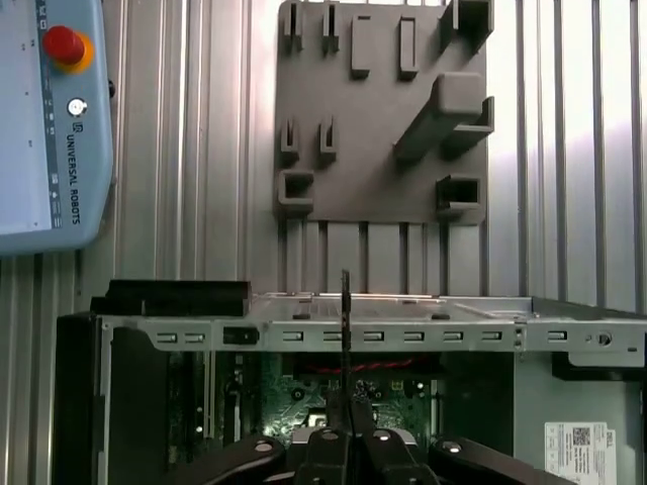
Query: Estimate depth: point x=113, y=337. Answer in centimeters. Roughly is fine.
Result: 23 cm.
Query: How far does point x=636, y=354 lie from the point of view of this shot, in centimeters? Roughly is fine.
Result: 22 cm.
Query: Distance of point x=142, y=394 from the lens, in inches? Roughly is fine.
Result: 12 in.
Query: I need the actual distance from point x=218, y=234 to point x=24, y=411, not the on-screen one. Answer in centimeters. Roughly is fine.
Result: 25 cm.
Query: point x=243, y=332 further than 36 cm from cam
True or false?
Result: False.
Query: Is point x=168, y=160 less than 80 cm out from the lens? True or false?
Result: True.
